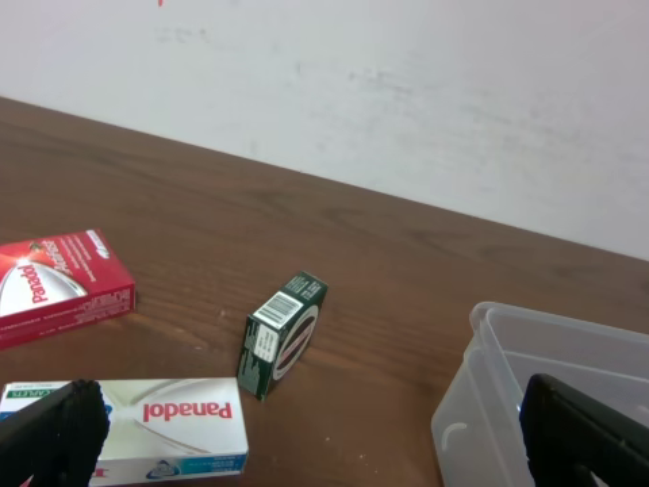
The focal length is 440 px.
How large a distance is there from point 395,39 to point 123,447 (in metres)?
0.497

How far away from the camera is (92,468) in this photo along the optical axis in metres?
0.089

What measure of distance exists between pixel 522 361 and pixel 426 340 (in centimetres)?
11.4

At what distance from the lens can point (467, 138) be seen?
23.01 inches

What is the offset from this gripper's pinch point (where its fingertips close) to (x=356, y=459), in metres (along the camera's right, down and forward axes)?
(0.025, 0.099, 0.175)

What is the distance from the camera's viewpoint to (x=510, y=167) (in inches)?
23.80

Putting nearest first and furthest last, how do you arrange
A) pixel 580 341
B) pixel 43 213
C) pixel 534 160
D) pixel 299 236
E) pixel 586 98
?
pixel 580 341, pixel 43 213, pixel 299 236, pixel 586 98, pixel 534 160

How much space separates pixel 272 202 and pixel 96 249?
232 millimetres

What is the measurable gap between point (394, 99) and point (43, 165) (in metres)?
0.412

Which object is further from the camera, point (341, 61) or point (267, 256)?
point (341, 61)

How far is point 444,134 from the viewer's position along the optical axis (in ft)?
1.908

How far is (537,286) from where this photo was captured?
524 millimetres

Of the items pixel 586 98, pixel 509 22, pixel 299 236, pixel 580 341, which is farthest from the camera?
pixel 586 98

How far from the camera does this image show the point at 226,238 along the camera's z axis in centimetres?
42.9

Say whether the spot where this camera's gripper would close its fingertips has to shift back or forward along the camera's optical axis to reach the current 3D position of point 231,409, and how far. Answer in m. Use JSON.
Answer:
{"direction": "forward", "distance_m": 0.149}

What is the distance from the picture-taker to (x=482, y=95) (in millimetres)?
555

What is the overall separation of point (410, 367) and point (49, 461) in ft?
1.007

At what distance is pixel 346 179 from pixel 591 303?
1.102 feet

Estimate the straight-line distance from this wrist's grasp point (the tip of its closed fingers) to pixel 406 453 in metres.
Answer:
0.222

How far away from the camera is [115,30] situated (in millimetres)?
517

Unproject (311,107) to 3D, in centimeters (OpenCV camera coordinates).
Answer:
(-1.7, -17.5, 56.5)

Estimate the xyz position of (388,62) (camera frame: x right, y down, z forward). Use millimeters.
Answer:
(77, -219, 536)

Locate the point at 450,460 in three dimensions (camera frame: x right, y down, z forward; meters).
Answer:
(0.076, 0.130, 0.265)

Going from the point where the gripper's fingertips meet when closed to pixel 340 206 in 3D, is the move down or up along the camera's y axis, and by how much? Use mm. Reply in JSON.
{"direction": "up", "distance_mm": 81}

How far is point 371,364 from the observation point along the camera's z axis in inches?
13.48

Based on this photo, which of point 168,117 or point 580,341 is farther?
point 168,117
